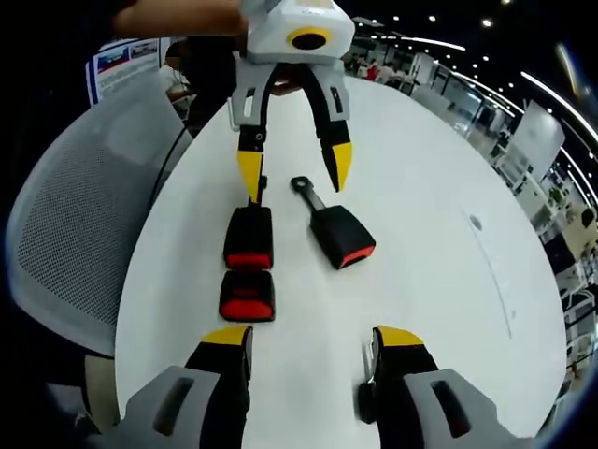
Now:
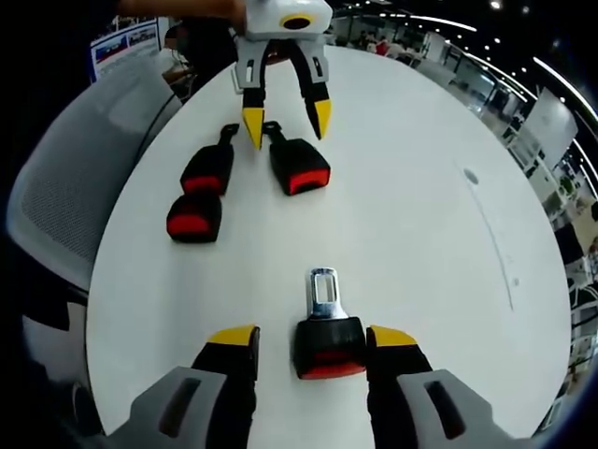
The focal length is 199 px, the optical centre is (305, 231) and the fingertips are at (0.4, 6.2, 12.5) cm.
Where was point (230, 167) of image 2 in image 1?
[271, 238]
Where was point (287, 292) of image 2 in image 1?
[348, 362]
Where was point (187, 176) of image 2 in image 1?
[230, 249]
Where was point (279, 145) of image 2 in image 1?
[320, 212]
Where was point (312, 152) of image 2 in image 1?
[356, 224]
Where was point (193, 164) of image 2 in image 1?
[233, 233]
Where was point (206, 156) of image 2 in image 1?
[244, 224]
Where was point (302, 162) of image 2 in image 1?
[349, 235]
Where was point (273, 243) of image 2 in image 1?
[330, 320]
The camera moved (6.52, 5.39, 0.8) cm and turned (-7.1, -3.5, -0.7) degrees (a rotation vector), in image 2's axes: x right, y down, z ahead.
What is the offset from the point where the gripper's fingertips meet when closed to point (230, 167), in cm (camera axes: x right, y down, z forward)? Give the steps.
Same point in image 1: (271, 238)
Lens distortion: too large to triangulate
Estimated depth ≈ 21.3 cm
Right of the camera ≈ -8.8 cm
Down from the camera ≈ -7.5 cm
Offset = (right, down, depth) - fingertips = (-8.8, -7.5, 21.3) - (0.4, 6.2, 12.5) = (-9.2, -13.7, 8.8) cm
If I closed now, would that point be between the fingertips? no
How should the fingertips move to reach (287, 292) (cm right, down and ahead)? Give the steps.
Same point in image 1: (348, 362)
Lens distortion: too large to triangulate
Estimated depth ≈ 16.3 cm
Right of the camera ≈ -1.5 cm
Down from the camera ≈ 5.2 cm
Offset = (right, down, depth) - fingertips = (-1.5, 5.2, 16.3) - (0.4, 6.2, 12.5) = (-1.9, -1.0, 3.8) cm
If I closed now, would that point be between the fingertips? no
